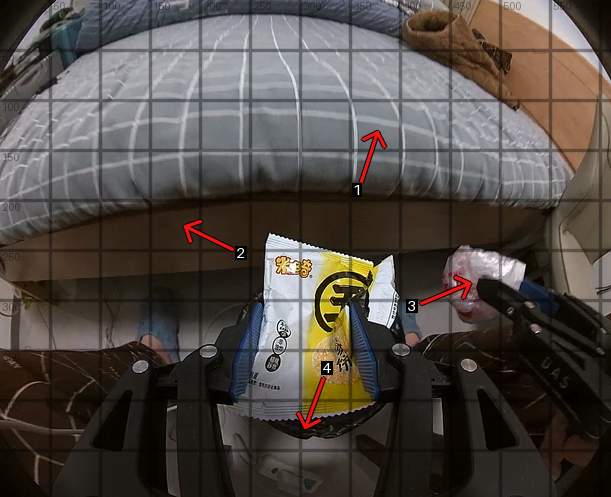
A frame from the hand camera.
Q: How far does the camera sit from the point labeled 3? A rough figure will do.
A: The point labeled 3 lies at roughly 14 cm from the camera.
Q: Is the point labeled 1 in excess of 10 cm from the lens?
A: Yes.
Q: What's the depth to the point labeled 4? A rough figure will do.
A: The point labeled 4 has a depth from the camera of 27 cm.
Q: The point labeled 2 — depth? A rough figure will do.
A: The z-distance from the camera to the point labeled 2 is 25 cm.
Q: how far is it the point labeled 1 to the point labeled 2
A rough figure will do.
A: In the real scene, the point labeled 1 and the point labeled 2 are separated by 23 cm, point to point.
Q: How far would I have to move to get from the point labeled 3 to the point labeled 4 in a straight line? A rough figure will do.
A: The real-world distance between the point labeled 3 and the point labeled 4 is approximately 30 cm.
